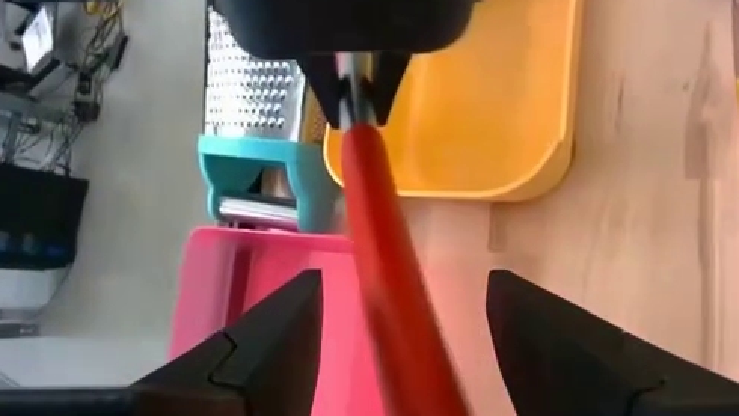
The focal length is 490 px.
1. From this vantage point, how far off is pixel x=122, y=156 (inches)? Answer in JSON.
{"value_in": 91}
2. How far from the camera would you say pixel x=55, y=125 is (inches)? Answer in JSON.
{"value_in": 105}
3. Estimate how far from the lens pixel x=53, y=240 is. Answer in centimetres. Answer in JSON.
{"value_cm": 237}
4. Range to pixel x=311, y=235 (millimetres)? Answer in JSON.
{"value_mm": 370}
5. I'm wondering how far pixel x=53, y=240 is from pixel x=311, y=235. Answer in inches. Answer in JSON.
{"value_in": 99}
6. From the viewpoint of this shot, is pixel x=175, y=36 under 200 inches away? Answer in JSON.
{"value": true}
